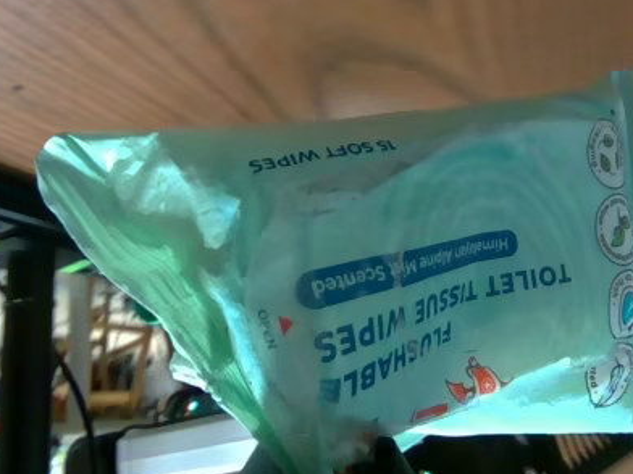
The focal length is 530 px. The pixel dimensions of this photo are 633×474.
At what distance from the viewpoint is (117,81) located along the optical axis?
20.8cm

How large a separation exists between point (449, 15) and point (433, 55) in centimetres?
2.1

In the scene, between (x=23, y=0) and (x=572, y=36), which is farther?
(x=572, y=36)

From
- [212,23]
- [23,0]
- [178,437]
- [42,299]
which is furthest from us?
[178,437]

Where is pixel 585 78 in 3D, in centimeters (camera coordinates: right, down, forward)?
(12.8, -7.6, 25.2)

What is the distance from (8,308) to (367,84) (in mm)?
213

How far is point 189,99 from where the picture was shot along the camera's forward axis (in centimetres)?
22.4

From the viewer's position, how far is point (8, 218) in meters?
0.26

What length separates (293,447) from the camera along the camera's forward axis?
0.236 ft

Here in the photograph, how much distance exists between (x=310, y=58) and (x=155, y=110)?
7.1 centimetres

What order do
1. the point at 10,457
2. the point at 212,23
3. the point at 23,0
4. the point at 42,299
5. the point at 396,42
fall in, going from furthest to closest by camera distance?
the point at 42,299 > the point at 10,457 > the point at 396,42 > the point at 212,23 > the point at 23,0

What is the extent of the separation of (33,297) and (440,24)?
0.24 m

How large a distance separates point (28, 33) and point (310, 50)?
0.327ft

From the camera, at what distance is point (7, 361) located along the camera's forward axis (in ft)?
0.85

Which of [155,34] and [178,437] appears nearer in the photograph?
[155,34]

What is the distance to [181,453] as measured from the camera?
51.2 centimetres

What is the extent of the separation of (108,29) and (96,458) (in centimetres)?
49.1

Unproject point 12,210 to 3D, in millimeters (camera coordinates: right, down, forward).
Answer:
(-147, -13, 252)

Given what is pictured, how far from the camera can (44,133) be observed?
23.1 cm

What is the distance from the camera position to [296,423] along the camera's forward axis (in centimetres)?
7.2

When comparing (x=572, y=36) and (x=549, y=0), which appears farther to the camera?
(x=572, y=36)

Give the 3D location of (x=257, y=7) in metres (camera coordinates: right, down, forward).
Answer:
(-0.020, -0.079, 0.183)

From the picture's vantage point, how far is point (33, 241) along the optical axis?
0.27 m
